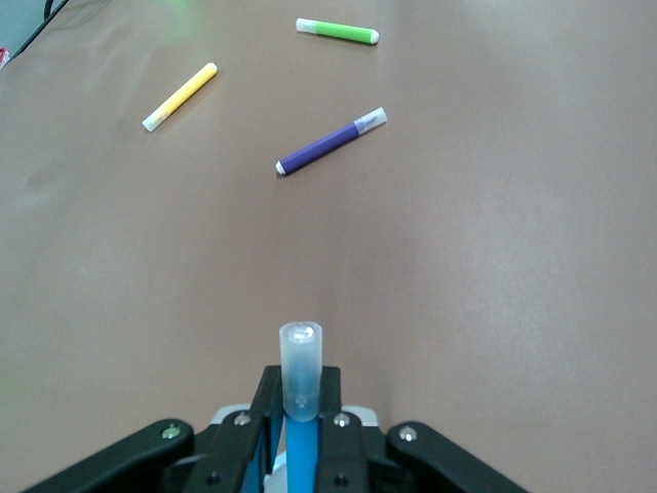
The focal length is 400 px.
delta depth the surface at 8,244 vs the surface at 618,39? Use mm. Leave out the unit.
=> 86
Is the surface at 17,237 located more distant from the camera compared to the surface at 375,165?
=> yes
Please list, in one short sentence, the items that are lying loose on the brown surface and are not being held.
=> A green marker, a yellow marker and a purple marker are lying on the surface.
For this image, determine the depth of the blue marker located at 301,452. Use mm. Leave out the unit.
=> 145
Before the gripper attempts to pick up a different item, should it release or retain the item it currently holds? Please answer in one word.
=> Release
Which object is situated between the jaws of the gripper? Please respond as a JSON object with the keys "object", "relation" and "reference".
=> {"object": "blue marker", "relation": "between", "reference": "gripper jaws"}
